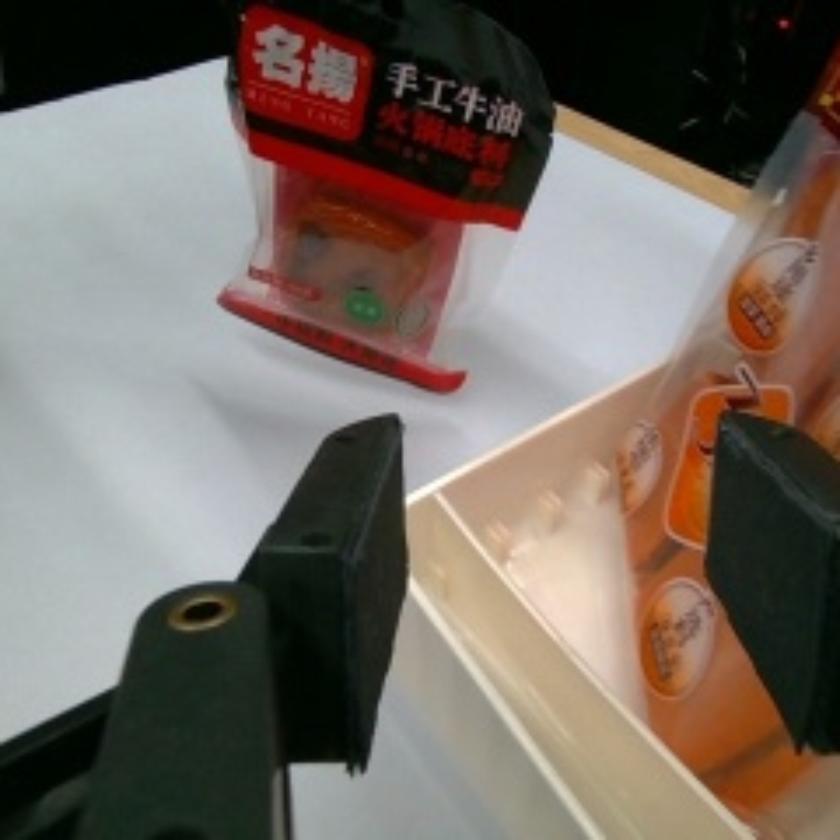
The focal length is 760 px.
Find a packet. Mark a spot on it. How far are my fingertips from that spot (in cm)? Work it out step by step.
Where the fingertips would meet: at (556, 464), depth ≈ 11.2 cm
Packet: at (390, 106), depth ≈ 22.6 cm
Ahead = object depth − fingertip depth = 22.6 − 11.2 = 11.4 cm
Right of the fingertips ≈ -4.0 cm
Down from the fingertips ≈ -10.0 cm
Straight-line distance = √(ahead² + right² + down²) = √(11.4² + (-4.0)² + (-10.0)²) = 15.7 cm
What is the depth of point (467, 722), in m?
0.18
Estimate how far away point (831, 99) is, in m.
0.23
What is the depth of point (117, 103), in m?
0.55
